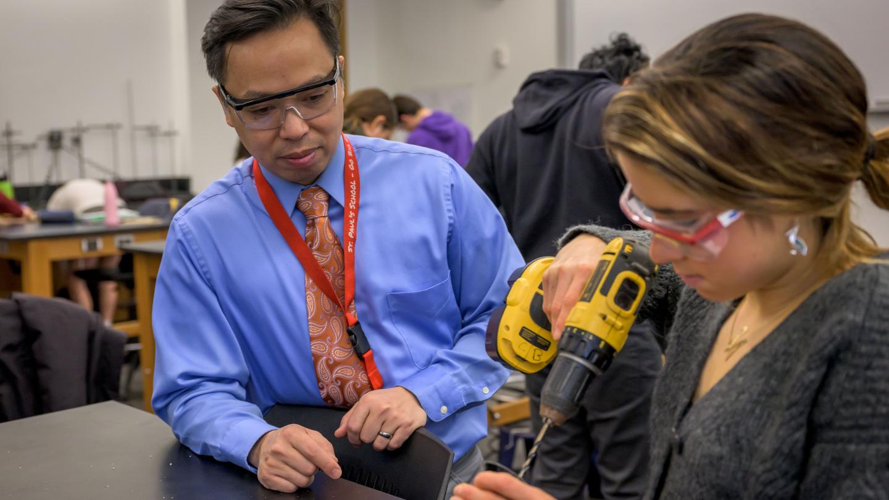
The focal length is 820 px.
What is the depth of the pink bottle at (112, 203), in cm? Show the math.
Opposite edges: (110, 181), (112, 226)
Physical span: about 30.4 cm
Apparent span = sqrt((112 - 110)^2 + (226 - 181)^2) = 45 px
Depth = focal length * physical span / apparent span = 820 * 30.4 / 45 = 554.0 cm
